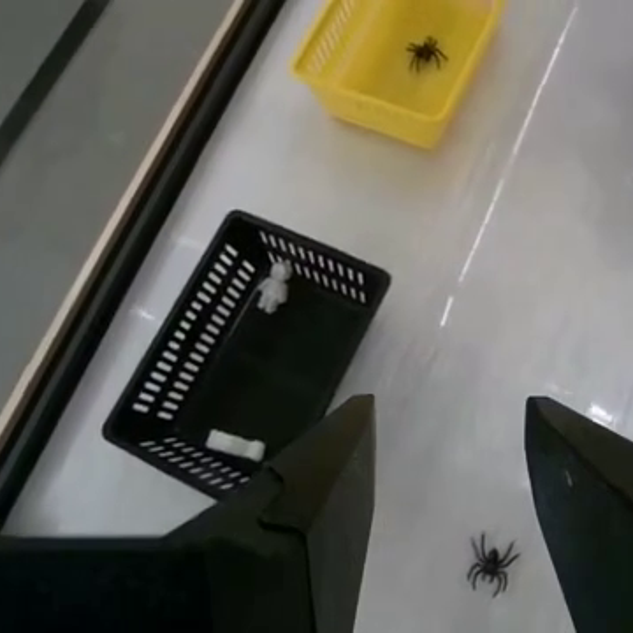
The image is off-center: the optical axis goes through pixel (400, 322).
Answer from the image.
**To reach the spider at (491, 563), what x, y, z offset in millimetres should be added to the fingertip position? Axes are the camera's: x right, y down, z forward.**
(44, 123, 227)

